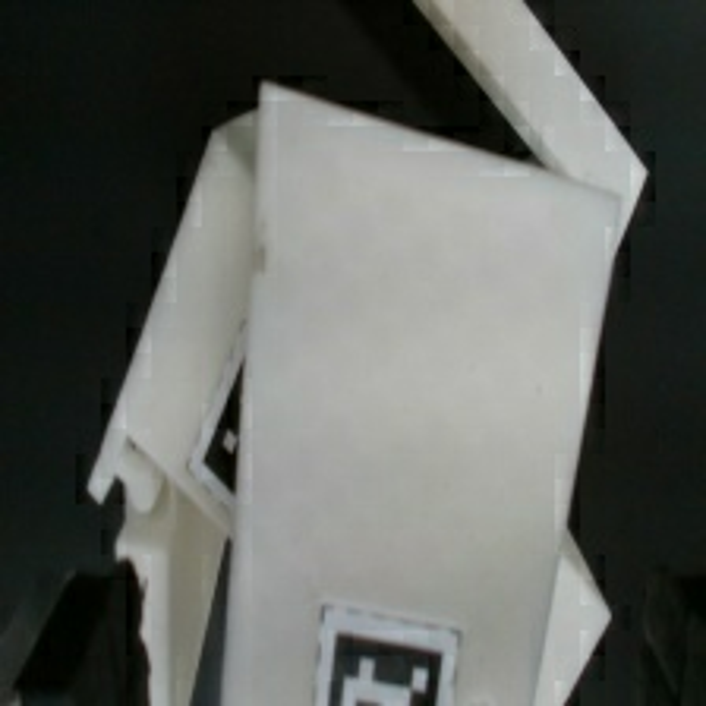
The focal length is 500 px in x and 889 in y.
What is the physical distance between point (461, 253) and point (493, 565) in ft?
0.107

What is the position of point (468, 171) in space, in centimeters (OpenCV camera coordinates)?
(1.7, -1.5, 7.8)

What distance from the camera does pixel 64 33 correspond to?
8.88 inches

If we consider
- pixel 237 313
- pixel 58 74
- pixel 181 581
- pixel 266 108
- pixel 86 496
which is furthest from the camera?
pixel 86 496

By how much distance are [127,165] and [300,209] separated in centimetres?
19.3

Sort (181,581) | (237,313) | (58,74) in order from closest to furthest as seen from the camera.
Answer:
(237,313)
(181,581)
(58,74)

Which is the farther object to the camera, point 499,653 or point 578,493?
point 578,493

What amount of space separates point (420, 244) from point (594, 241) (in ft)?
0.093

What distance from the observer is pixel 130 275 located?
0.803ft

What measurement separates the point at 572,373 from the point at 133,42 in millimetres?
214

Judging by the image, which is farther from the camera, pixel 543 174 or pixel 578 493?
pixel 578 493

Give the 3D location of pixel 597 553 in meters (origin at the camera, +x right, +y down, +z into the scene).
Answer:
(0.135, 0.066, 0.283)

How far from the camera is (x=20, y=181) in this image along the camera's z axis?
0.235 metres

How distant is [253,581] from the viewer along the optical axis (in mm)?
85

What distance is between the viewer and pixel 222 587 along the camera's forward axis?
0.898 ft

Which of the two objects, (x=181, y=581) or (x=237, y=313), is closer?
(x=237, y=313)

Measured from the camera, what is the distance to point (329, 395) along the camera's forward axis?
0.266 feet

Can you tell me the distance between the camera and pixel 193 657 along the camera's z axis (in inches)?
6.46

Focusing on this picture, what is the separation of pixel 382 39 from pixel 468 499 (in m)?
0.174

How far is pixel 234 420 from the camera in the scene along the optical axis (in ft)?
0.383

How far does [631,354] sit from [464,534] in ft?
0.713

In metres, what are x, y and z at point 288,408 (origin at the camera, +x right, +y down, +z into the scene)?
(-0.011, 0.006, 0.080)

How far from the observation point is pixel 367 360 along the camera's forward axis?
0.267ft
